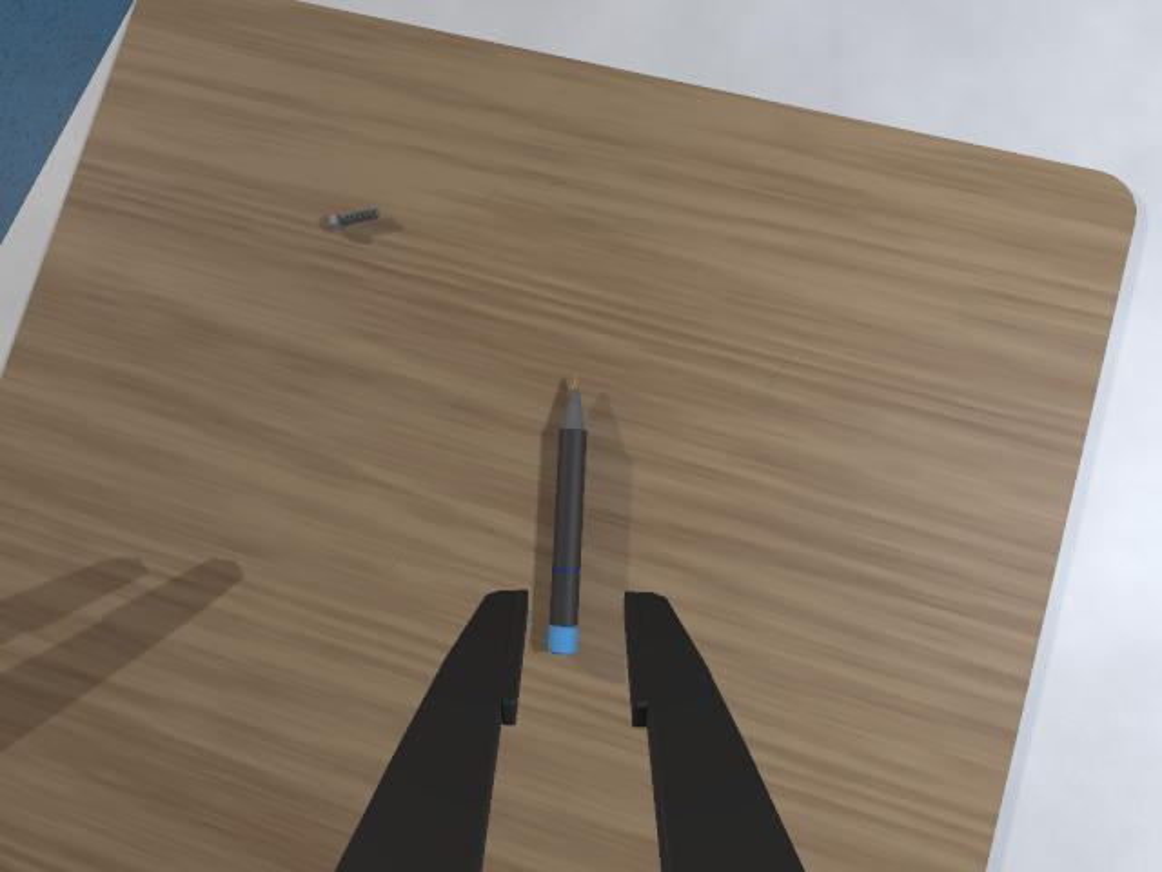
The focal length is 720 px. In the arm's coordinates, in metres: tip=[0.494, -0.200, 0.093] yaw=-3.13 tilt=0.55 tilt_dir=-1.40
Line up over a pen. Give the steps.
Pen: pixel (569, 529)
Going straight down, the gripper lands at: (611, 560)
Gap right in the image ≈ -0.015 m
Gap up in the image ≈ 0.011 m
Image right, in the arm's axes = (cos(yaw), sin(yaw)) = (cos(-3.13), sin(-3.13)) = (-1.000, -0.012)
Image up, in the arm's axes = (-sin(yaw), cos(yaw)) = (0.012, -1.000)
Move = gap right × image right + gap up × image up = -0.015 × (-1.000, -0.012) + 0.011 × (0.012, -1.000) = (0.015, -0.011) m
Goal = tip + move = (0.494, -0.200) + (0.015, -0.011) = (0.509, -0.211) m
Length of the move = √(0.015² + (-0.011)²) = 0.019 m
Lined up before the move (within 0.02 m)? 0.019 < 0.02, so yes
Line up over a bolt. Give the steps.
Bolt: pixel (353, 218)
Going straight down, the gripper lands at: (611, 560)
Gap right in the image ≈ -0.101 m
Gap up in the image ≈ 0.130 m
Image right, in the arm's axes = (cos(yaw), sin(yaw)) = (cos(-3.13), sin(-3.13)) = (-1.000, -0.012)
Image up, in the arm's axes = (-sin(yaw), cos(yaw)) = (0.012, -1.000)
Move = gap right × image right + gap up × image up = -0.101 × (-1.000, -0.012) + 0.130 × (0.012, -1.000) = (0.103, -0.129) m
Goal = tip + move = (0.494, -0.200) + (0.103, -0.129) = (0.597, -0.329) m
Length of the move = √(0.103² + (-0.129)²) = 0.165 m
Lined up before the move (within 0.02 m)? 0.165 ≥ 0.02, so no
